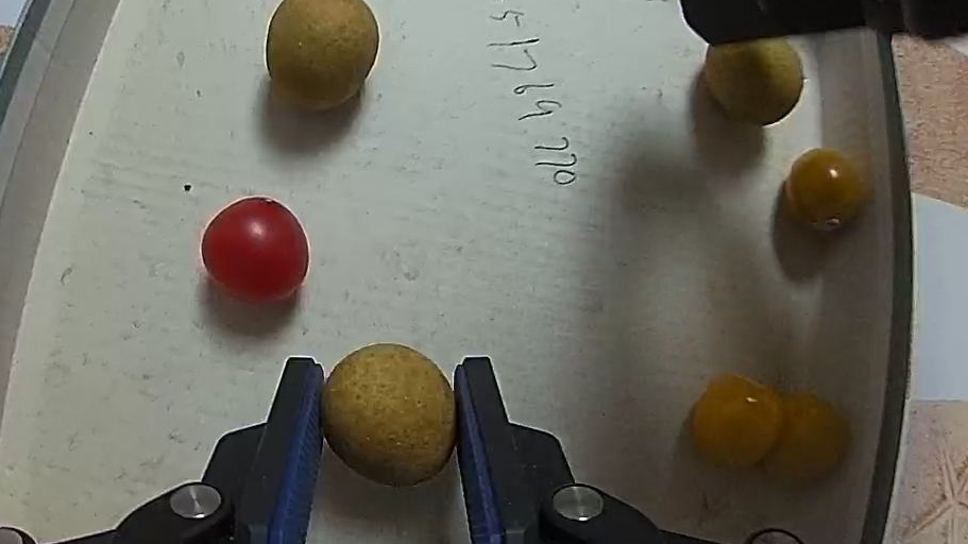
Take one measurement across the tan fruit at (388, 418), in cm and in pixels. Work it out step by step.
Physical span ≈ 2.7 cm
Edge pixels: (388, 343), (388, 485)
Span in the image = 485 − 343 = 142 px
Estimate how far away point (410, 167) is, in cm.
15.0
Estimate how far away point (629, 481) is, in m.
0.14
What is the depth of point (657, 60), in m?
0.16
